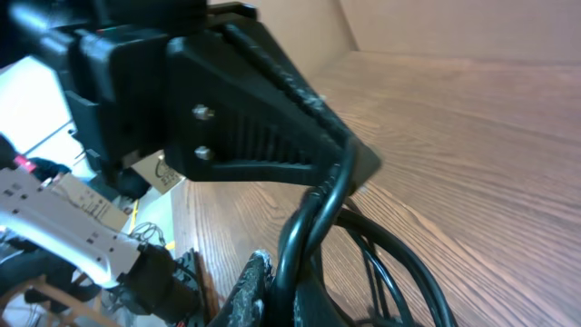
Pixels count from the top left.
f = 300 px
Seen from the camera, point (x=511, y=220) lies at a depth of 361 mm.
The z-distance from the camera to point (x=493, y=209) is 382 mm.
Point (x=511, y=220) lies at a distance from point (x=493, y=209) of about 25 mm.
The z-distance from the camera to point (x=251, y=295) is 66 mm.
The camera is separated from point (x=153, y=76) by 107 mm.
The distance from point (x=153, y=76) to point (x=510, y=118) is 552 mm.
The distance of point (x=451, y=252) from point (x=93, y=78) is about 410 mm.
